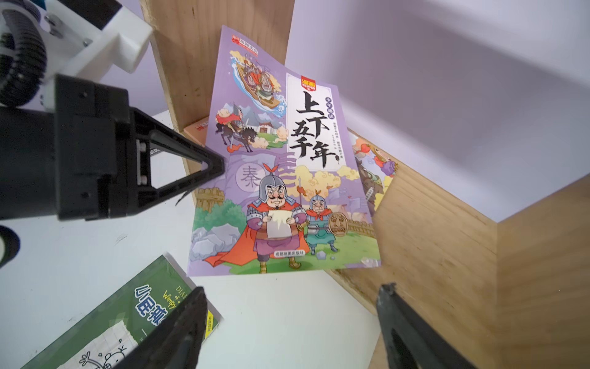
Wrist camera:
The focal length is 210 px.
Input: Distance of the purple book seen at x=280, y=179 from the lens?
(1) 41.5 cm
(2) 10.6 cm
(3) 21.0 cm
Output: (3) 21.0 cm
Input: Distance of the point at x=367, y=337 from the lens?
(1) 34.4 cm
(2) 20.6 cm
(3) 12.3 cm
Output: (1) 34.4 cm
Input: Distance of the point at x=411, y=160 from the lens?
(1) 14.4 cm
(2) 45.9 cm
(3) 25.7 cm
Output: (2) 45.9 cm
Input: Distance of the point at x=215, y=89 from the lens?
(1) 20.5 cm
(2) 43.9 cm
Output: (1) 20.5 cm
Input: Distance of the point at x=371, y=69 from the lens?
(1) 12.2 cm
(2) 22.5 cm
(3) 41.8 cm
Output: (3) 41.8 cm
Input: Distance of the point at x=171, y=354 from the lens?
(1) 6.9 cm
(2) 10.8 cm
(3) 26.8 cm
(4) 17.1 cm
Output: (1) 6.9 cm
